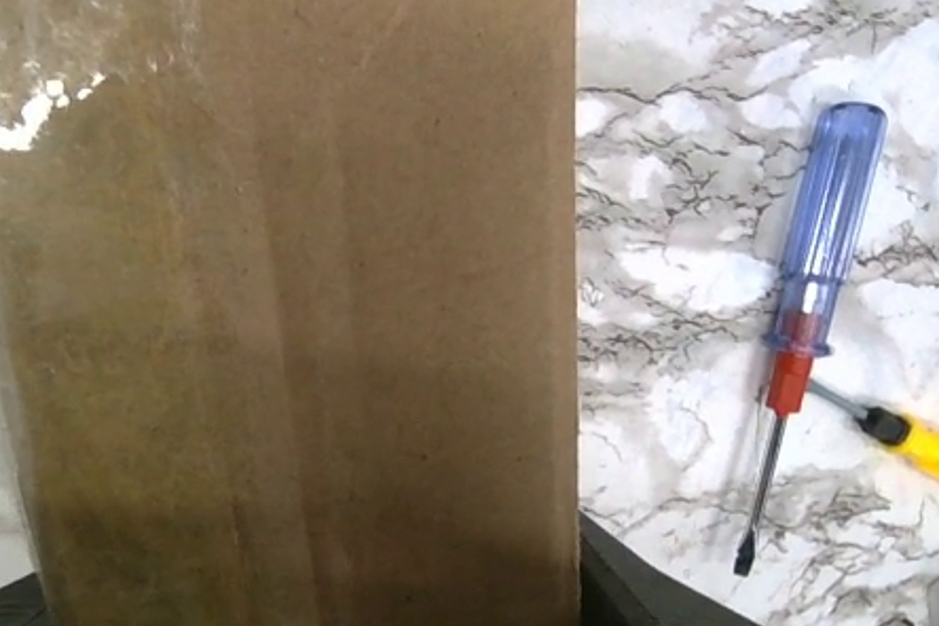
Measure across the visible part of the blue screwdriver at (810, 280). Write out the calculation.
True span: about 19.3 cm
Edge pixels: (736, 572), (857, 101)
Span in the image = sqrt((857 - 736)^2 + (572 - 101)^2) = 486 px
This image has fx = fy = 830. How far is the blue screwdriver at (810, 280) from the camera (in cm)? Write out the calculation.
Depth = focal length * true span / span in the image = 830 * 19.3 / 486 = 33.0 cm
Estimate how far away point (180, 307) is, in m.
0.083
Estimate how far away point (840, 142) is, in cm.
31.1
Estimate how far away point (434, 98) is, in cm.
8.1
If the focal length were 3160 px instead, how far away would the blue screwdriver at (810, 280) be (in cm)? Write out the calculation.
Depth = focal length * true span / span in the image = 3160 * 19.3 / 486 = 125.5 cm
